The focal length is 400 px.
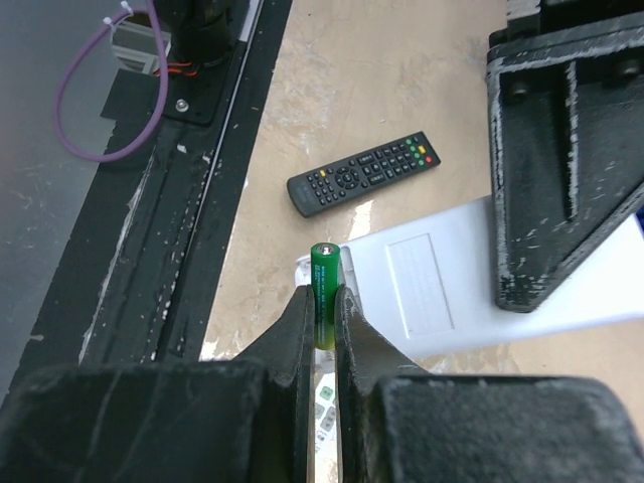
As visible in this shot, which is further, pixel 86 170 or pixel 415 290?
pixel 86 170

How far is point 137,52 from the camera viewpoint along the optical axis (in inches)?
17.84

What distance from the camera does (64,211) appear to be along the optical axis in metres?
0.390

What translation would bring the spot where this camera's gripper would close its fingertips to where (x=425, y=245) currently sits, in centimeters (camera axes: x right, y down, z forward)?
(3.8, -1.9, 0.4)

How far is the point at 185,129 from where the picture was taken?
438 mm

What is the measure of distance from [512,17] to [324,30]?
45.3 centimetres

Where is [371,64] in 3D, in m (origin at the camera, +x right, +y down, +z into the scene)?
(0.054, -0.235, 0.507)

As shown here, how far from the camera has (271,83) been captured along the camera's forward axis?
47.7 cm

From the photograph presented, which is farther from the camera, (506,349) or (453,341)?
(506,349)

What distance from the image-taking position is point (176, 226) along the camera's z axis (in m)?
0.406

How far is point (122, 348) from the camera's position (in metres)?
0.364

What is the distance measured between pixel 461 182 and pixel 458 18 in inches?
10.18

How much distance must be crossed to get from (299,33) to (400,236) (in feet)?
1.459

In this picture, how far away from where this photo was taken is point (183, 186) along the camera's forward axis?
420 millimetres

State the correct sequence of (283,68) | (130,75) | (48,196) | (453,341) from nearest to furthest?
(453,341) < (48,196) < (130,75) < (283,68)

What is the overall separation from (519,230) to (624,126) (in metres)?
0.043

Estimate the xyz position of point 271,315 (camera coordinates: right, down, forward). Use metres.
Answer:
(-0.059, 0.068, 0.398)

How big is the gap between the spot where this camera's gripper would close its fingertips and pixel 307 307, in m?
0.031

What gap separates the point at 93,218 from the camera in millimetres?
392

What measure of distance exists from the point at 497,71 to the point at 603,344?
1.445ft

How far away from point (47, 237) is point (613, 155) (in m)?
0.446

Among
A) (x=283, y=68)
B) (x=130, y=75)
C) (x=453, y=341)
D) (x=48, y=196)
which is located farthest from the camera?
(x=283, y=68)

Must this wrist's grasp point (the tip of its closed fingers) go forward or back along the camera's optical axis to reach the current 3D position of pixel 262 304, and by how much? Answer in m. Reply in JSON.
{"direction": "forward", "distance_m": 0.250}

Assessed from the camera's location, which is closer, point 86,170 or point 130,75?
point 86,170

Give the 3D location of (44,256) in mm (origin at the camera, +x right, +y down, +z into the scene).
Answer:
(-274, 8, 376)

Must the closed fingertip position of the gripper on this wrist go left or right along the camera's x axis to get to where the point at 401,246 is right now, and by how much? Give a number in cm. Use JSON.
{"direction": "right", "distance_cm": 3.0}

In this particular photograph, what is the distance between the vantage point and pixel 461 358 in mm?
410
